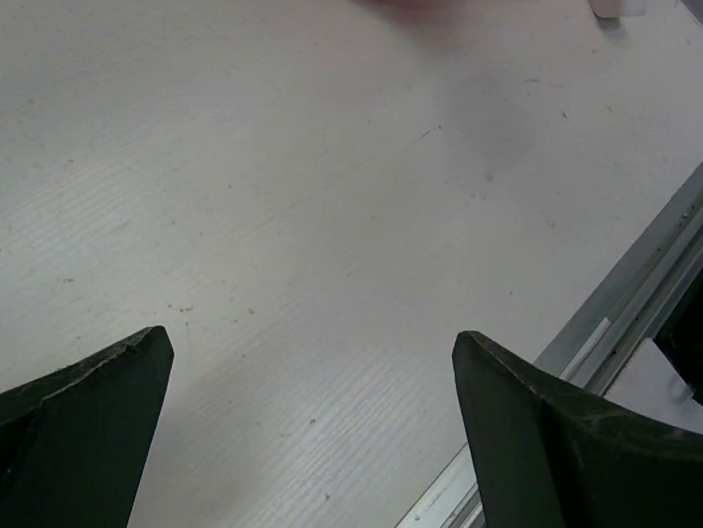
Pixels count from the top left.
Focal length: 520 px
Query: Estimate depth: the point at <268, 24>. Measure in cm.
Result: around 33.5 centimetres
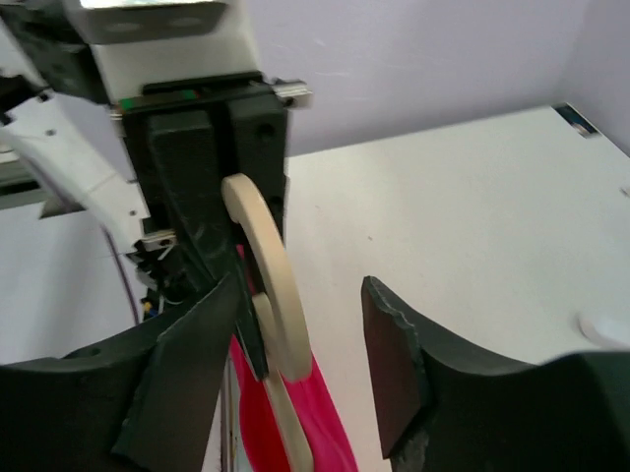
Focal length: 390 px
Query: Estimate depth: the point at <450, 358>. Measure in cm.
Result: around 7.2 centimetres
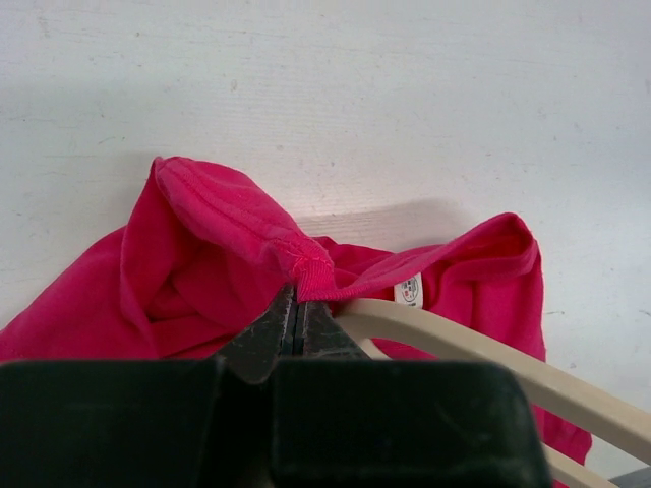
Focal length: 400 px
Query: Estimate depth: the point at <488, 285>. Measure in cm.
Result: around 27.1 centimetres
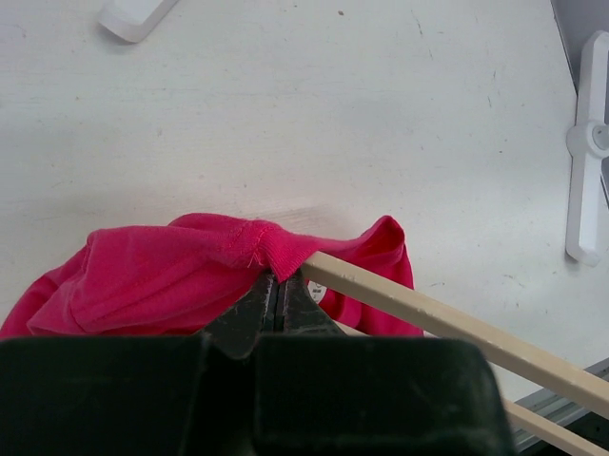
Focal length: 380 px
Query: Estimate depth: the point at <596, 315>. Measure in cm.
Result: around 50.6 centimetres
